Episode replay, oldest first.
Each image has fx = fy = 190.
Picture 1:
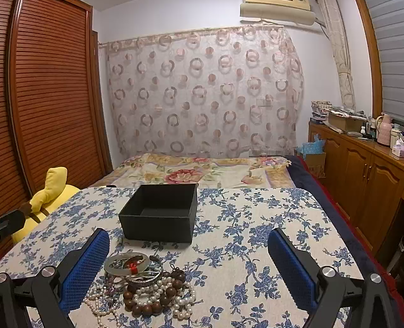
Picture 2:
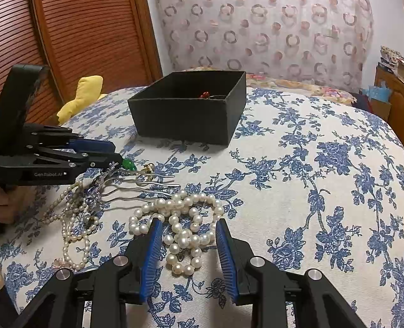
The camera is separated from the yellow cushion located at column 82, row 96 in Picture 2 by 0.6 m.
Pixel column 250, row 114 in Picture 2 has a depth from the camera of 0.3 m.
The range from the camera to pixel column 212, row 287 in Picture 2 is 0.1 m.
